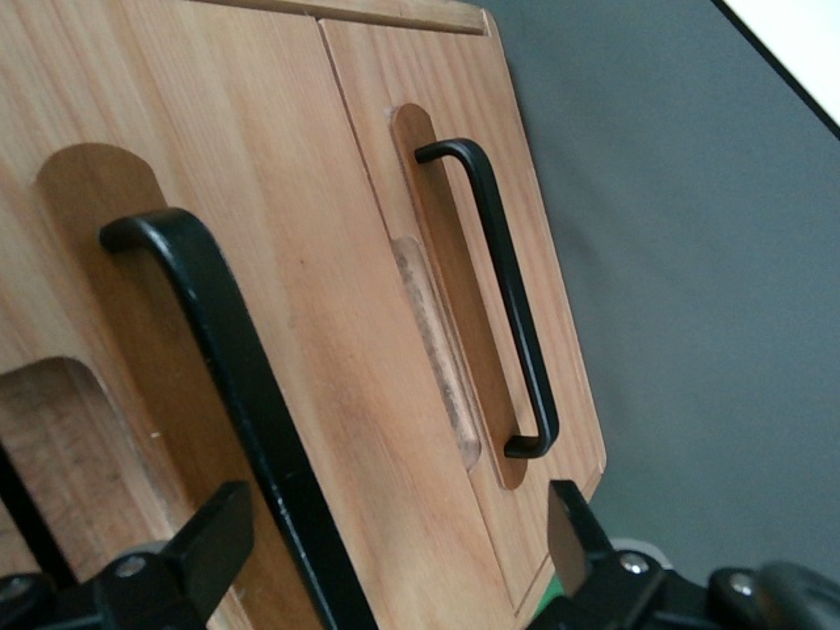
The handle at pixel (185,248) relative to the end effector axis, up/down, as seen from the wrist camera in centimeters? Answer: up by 7.3 centimeters
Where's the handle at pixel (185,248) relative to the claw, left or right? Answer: left
